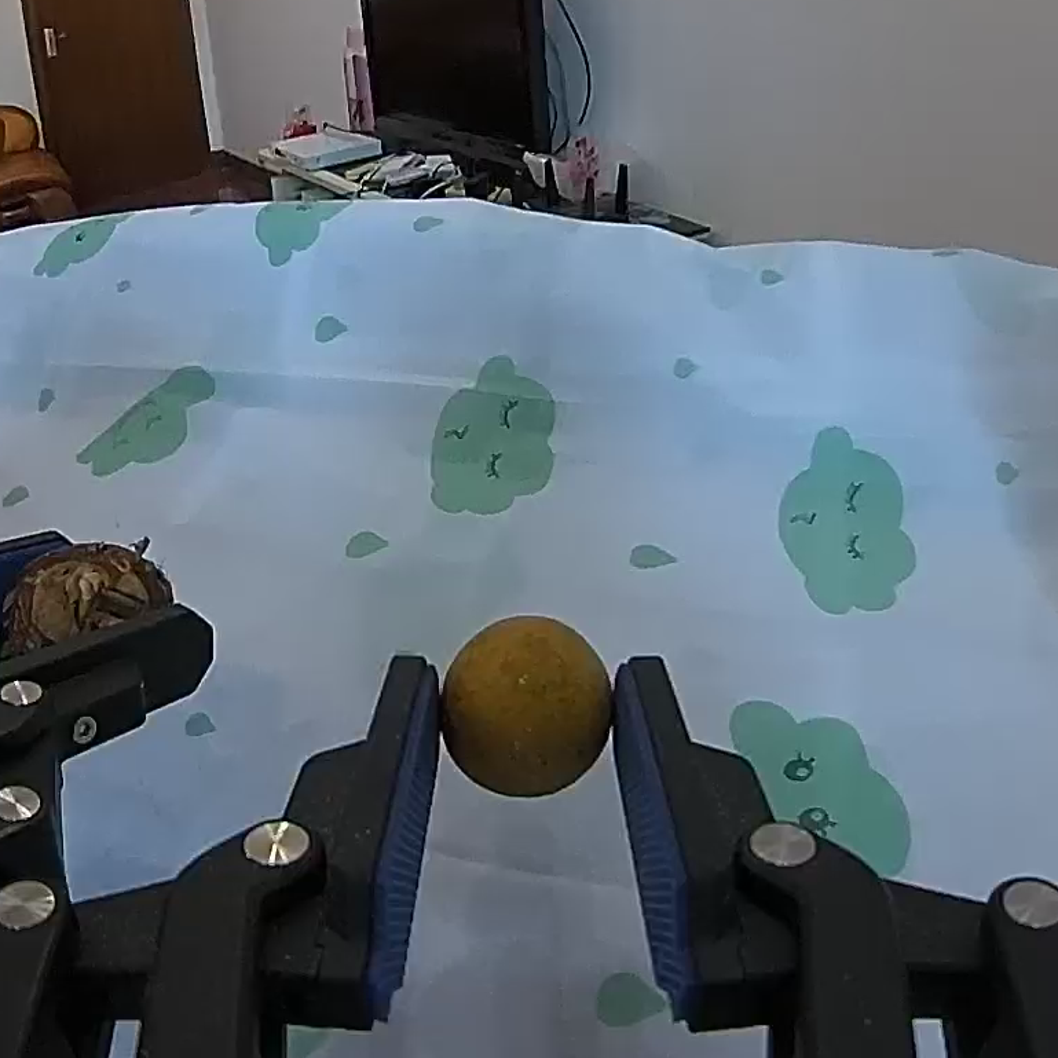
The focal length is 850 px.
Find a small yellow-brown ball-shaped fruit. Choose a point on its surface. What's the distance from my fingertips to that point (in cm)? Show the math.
Where the fingertips would meet: at (527, 699), depth ≈ 12.9 cm
Small yellow-brown ball-shaped fruit: at (527, 687), depth ≈ 11.7 cm
Ahead = object depth - fingertip depth = 11.7 - 12.9 = -1.2 cm
Right of the fingertips ≈ 0.0 cm
Down from the fingertips ≈ -0.5 cm
Distance = √(ahead² + right² + down²) = √((-1.2)² + 0.0² + (-0.5)²) = 1.3 cm
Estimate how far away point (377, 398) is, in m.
0.310
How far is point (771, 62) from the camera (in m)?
1.253
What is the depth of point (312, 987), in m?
0.064
